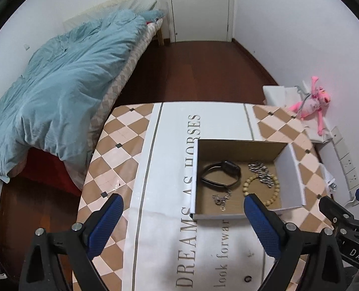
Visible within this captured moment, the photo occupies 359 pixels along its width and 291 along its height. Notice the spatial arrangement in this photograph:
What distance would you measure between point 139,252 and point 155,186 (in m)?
0.13

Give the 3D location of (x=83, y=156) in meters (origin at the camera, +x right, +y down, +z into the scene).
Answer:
(-0.246, 0.025, 0.334)

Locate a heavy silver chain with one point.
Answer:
(260,170)

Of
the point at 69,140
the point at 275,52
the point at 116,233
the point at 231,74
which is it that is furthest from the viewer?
the point at 231,74

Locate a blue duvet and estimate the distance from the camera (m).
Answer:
[56, 94], 0.283 m

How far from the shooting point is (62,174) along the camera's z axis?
37.8 cm

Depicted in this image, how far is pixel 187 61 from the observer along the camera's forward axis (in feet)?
4.88

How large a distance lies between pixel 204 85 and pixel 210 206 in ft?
3.76

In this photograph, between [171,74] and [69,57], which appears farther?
[171,74]

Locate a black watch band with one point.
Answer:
(220, 174)

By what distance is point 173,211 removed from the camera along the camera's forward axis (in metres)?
0.25

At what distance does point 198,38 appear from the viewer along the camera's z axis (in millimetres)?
1891

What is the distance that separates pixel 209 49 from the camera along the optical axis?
1.68 metres

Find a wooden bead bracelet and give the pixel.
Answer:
(248, 182)

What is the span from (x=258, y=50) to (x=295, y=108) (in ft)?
3.33

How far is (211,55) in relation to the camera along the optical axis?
1.58 m

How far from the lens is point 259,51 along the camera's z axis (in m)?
1.24

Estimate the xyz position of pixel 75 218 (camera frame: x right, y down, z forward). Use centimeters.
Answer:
(-59.5, 40.6, 64.3)

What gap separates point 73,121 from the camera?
0.990 feet

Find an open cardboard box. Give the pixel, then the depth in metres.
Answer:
(289, 178), 0.217 metres

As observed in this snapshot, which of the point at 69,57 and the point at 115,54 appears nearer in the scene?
the point at 115,54

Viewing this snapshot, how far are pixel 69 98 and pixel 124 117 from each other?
164mm
